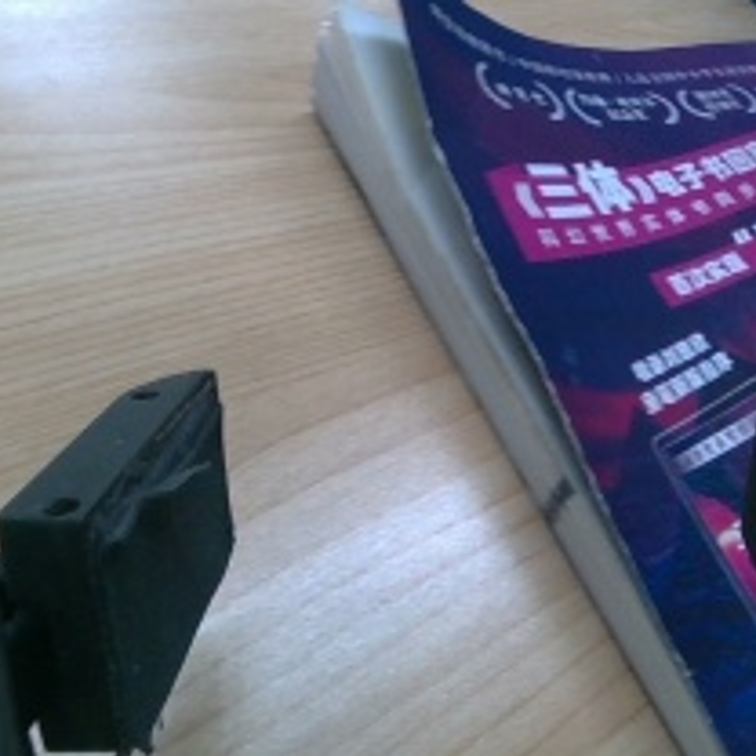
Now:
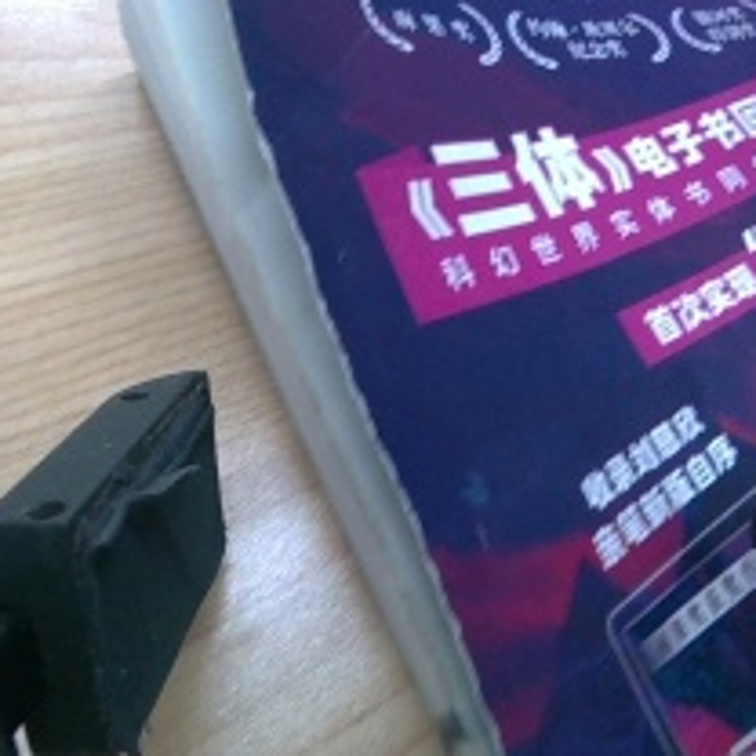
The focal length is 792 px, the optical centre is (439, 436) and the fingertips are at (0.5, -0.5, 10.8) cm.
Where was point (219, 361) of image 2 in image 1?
[382, 293]
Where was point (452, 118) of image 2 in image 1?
[537, 149]
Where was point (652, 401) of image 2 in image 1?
[675, 327]
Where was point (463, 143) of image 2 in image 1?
[545, 165]
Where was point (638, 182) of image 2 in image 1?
[659, 198]
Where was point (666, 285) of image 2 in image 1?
[681, 260]
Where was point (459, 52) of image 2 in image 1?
[538, 112]
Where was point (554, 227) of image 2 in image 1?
[605, 220]
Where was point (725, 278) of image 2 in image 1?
[721, 259]
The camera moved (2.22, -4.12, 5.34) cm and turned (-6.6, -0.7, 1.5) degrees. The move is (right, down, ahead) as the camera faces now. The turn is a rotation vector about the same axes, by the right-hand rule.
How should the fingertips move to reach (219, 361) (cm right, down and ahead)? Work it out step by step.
Match in image 1: (382, 293)
Lens distortion: small
With the camera's turn undone = (382, 293) rotated by (6.6, 0.7, -1.5) degrees = (385, 198)
Parallax in x = 385 - 219 = 166 px
Pixels from centre = 385 - 439 = -54 px
Depth = (focal length * move right - pixels from centre * move ahead) / parallax = (792 * 2.22 - (-54) * 5.34) / 166 = (1758.24 - (-288.36)) / 166 = 2046.6 / 166 = 12.3 cm
Right of the camera = (x - centre x) * depth / focal length = (219 - 439) * 12.3 / 792 = -3.4 cm
Down from the camera = (y - centre y) * depth / focal length = (361 - 436) * 12.3 / 792 = -1.2 cm
Offset = (right, down, depth) - fingertips = (-3.4, -1.2, 12.3) - (0.5, -0.5, 10.8) = (-3.9, -0.7, 1.5) cm
Would the fingertips close on that exact spot? no
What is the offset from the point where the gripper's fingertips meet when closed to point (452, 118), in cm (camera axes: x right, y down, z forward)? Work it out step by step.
Match in image 1: (537, 149)
Lens distortion: small
With the camera's turn undone = (537, 149) rotated by (6.6, 0.7, -1.5) degrees = (543, 37)
Parallax in x = 543 - 452 = 91 px
Pixels from centre = 543 - 439 = 104 px
Depth = (focal length * move right - pixels from centre * move ahead) / parallax = (792 * 2.22 - 104 * 5.34) / 91 = (1758.24 - 555.36) / 91 = 1202.88 / 91 = 13.2 cm
Right of the camera = (x - centre x) * depth / focal length = (452 - 439) * 13.2 / 792 = 0.2 cm
Down from the camera = (y - centre y) * depth / focal length = (118 - 436) * 13.2 / 792 = -5.3 cm
Offset = (right, down, depth) - fingertips = (0.2, -5.3, 13.2) - (0.5, -0.5, 10.8) = (-0.3, -4.8, 2.4) cm
Would the fingertips close on that exact spot? no
